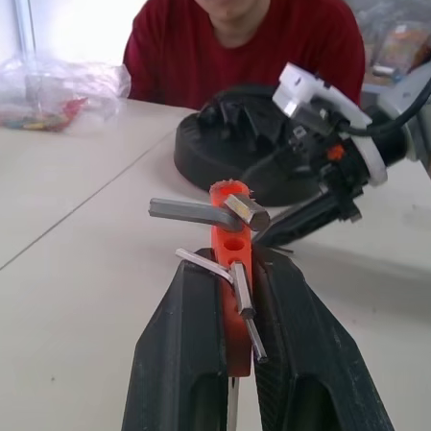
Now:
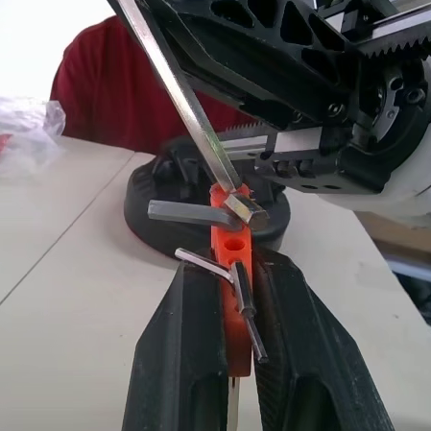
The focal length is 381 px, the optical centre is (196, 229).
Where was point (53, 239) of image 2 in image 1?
[111, 178]
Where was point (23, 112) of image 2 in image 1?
[94, 76]
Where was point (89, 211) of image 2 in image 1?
[146, 158]
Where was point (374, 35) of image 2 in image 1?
out of view
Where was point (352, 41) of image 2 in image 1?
moved
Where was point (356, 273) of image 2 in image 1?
[406, 214]
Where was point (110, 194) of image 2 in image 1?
[167, 145]
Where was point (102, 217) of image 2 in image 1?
[156, 162]
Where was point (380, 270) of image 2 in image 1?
out of view
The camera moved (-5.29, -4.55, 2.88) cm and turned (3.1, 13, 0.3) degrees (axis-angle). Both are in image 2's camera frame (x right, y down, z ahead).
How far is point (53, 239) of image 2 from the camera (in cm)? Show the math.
Match in image 1: (111, 178)
Lens distortion: small
With the camera's turn undone = (111, 178) rotated by (-3.1, -13, -0.3) degrees = (14, 196)
Shift in y = 196 - 239 = -43 px
Pixels from centre = 196 - 229 = -33 px
Depth = (focal length * move down - pixels from centre * move ahead) / shift = (381 * (-4.55) - (-33) * 2.88) / (-43) = (-1733.55 - (-95.04)) / (-43) = -1638.51 / (-43) = 38.1 cm
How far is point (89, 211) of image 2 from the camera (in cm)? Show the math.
Match in image 1: (146, 158)
Lens distortion: small
With the camera's turn undone = (146, 158) rotated by (-3.1, -13, -0.3) degrees = (54, 176)
Shift in x = 54 - 89 = -35 px
Pixels from centre = 54 - 196 = -142 px
Depth = (focal length * move right - pixels from centre * move ahead) / shift = (381 * (-5.29) - (-142) * 2.88) / (-35) = (-2015.49 - (-408.96)) / (-35) = -1606.53 / (-35) = 45.9 cm
